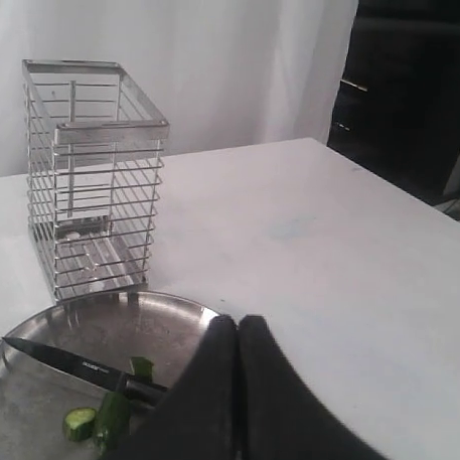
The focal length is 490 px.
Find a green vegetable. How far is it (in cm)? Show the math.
Pixel: (78, 420)
Endpoints: (80, 408), (80, 441)
Apparent span = 441 − 408 = 33 px
Actual span ≈ 2.5 cm
Depth = focal length × actual span / apparent span = 490 × 2.5 / 33 = 37.1 cm
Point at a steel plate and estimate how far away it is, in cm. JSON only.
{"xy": [15, 403], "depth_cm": 41.0}
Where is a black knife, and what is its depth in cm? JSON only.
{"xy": [114, 379], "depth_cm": 42.9}
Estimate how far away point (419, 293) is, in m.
0.652
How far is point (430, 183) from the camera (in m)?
2.206
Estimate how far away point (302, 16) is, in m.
0.982
